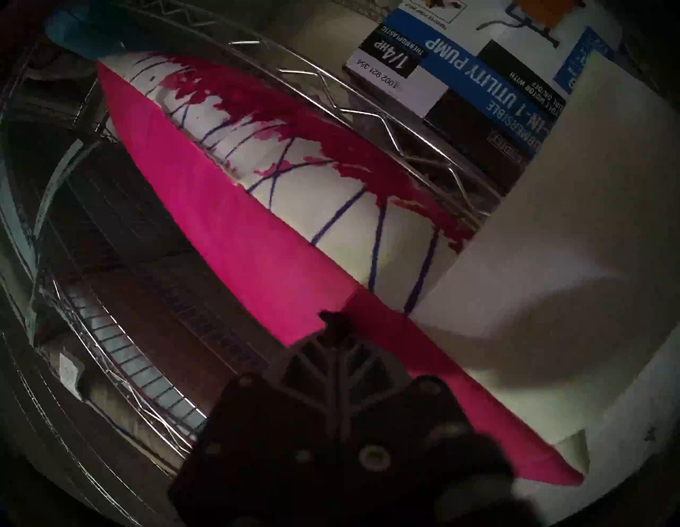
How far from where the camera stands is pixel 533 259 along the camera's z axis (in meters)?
0.064

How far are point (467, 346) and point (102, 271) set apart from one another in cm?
50.6

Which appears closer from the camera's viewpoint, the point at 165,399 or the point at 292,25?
the point at 165,399

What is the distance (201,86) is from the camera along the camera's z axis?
163 millimetres

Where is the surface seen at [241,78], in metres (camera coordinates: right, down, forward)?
(-0.075, -0.141, 0.178)

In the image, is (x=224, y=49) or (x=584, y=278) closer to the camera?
(x=584, y=278)

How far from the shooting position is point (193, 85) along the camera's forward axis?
16.4cm

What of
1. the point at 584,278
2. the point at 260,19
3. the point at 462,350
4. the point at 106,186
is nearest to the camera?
the point at 584,278

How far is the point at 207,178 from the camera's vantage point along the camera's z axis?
145 millimetres

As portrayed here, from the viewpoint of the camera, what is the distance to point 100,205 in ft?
1.549

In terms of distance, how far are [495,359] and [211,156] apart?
0.543 feet

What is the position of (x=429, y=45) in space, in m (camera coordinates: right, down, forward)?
(0.080, -0.192, 0.198)

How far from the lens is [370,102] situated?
0.175 m

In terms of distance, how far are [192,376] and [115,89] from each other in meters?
0.355

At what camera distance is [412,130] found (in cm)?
17.2

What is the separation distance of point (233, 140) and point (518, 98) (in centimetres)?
23.3

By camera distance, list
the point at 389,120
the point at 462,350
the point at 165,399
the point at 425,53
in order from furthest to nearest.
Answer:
1. the point at 165,399
2. the point at 425,53
3. the point at 389,120
4. the point at 462,350

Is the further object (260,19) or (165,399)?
(260,19)

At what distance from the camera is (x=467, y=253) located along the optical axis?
0.073 meters

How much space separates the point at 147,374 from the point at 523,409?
38.8cm

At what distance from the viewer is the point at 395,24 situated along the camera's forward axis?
20.0 cm

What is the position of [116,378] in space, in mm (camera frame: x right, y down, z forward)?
(-260, 134, 253)

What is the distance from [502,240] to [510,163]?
184 millimetres
